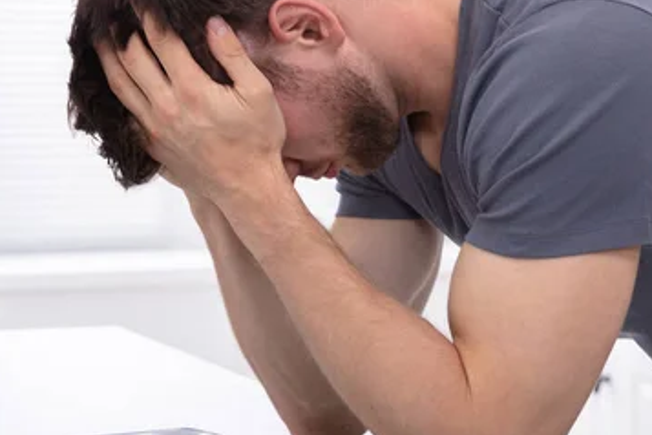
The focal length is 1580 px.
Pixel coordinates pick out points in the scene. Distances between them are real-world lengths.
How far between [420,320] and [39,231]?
111 inches

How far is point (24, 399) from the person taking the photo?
64.7 inches

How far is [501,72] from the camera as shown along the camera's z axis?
4.17 ft

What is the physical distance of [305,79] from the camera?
4.66ft

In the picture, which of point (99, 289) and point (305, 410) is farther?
point (99, 289)

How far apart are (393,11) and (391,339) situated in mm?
343

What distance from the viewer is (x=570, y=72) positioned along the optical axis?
122cm

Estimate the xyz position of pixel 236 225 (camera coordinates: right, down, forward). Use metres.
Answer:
(-0.08, 0.01, 1.38)

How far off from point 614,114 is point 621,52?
0.18 feet

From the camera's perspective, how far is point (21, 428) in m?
1.49

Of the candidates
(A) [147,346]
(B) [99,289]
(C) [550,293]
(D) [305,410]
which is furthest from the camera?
(B) [99,289]

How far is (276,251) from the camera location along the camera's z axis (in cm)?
134

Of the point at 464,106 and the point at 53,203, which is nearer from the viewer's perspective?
the point at 464,106

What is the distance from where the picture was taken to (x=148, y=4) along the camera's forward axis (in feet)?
4.49

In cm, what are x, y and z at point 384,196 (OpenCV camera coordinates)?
(6, -2, 168)

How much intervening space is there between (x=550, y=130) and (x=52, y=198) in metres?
2.91

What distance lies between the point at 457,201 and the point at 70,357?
0.63 meters

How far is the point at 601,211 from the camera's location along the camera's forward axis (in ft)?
3.97

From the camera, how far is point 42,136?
3.95 m

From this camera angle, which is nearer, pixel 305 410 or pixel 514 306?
pixel 514 306

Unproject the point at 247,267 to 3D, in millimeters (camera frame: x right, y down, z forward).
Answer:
(-80, 52, 1624)

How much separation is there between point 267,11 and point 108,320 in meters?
2.49

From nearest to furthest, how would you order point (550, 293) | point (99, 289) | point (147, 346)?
point (550, 293), point (147, 346), point (99, 289)
